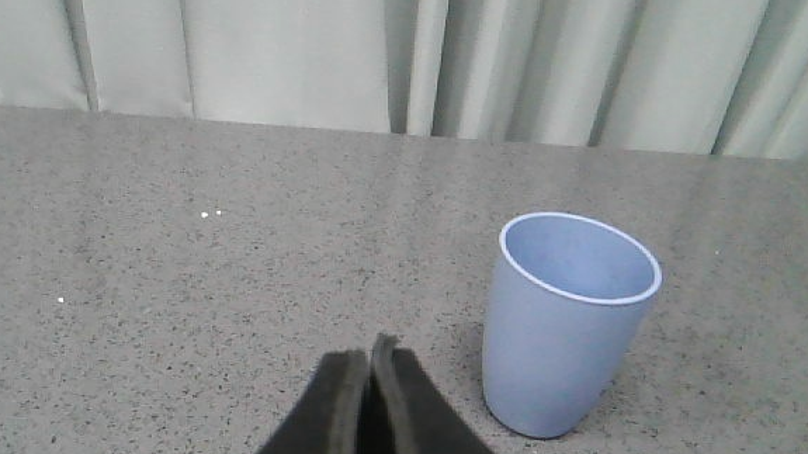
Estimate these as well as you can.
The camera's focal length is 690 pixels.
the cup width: 7.0 centimeters
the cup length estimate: 11.8 centimeters
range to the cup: 33.0 centimeters
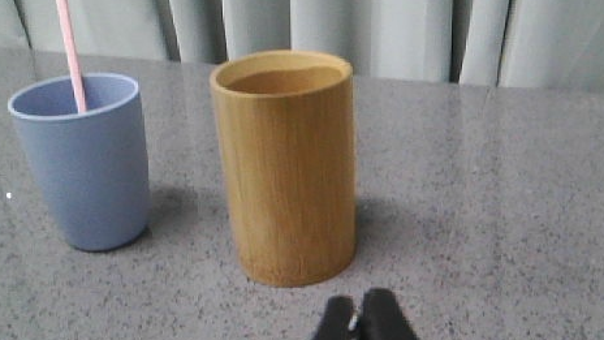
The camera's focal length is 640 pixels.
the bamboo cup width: 7.6 centimeters
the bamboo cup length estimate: 14.5 centimeters
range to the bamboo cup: 33.8 centimeters
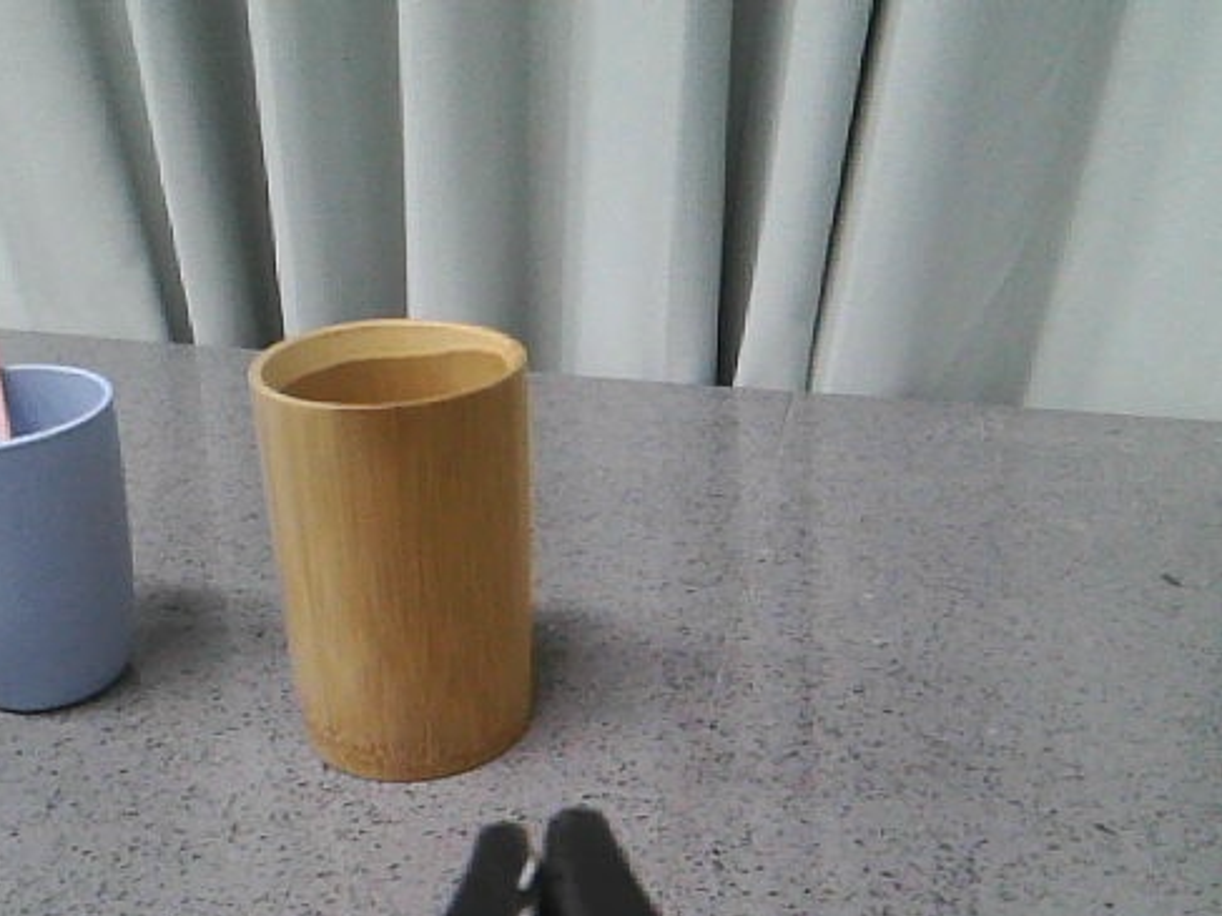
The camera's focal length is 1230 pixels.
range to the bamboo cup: 33.6 centimeters
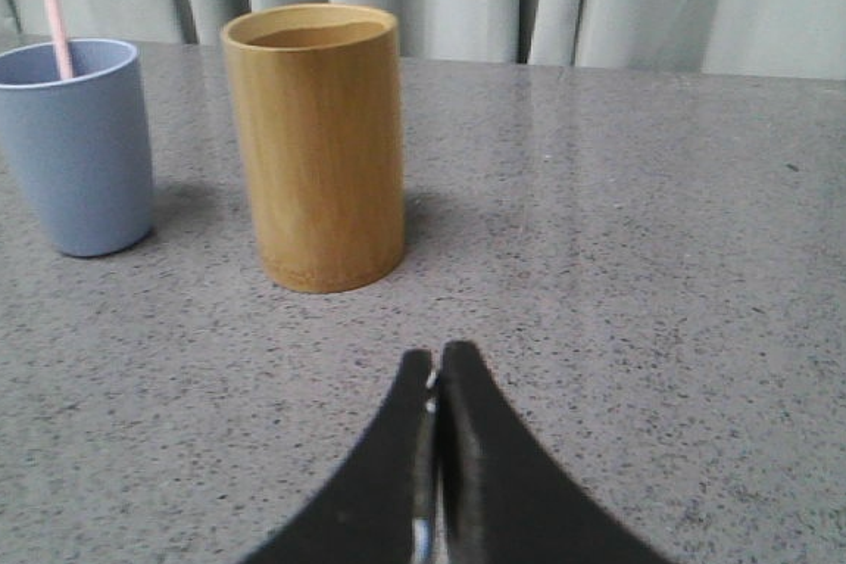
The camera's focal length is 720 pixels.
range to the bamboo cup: 31.2 centimeters
